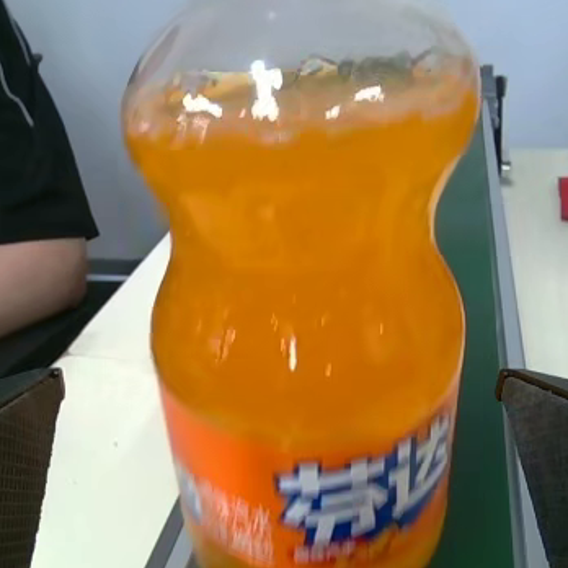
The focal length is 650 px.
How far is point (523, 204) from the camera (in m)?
0.486
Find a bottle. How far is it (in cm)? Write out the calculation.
Pixel: (307, 492)
Opposite edges: (164, 281), (459, 300)
Apparent span = sqrt((459 - 164)^2 + (300 - 281)^2) = 296 px
Physical span: about 5.7 cm
Distance from the camera = focal length * physical span / apparent span = 650 * 5.7 / 296 = 12.5 cm
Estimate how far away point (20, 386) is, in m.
0.090
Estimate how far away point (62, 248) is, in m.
0.592
